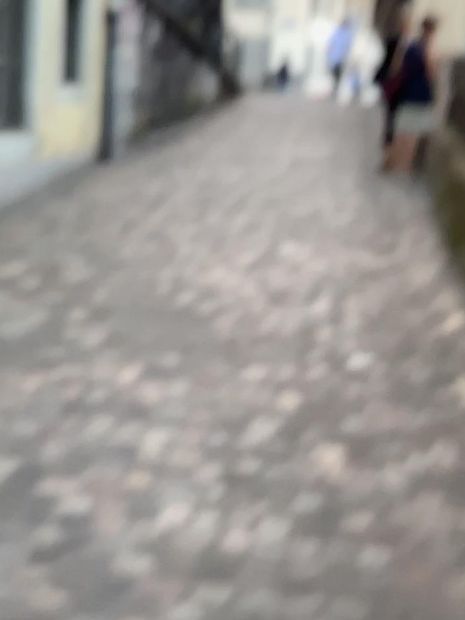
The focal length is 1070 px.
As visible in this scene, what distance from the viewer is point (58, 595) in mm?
2608

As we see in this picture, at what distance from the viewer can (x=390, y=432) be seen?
3.91 m

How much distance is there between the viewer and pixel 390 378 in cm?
453

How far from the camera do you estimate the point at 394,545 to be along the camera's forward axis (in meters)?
3.01

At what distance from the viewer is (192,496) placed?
324 cm

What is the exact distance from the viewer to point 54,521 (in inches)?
118
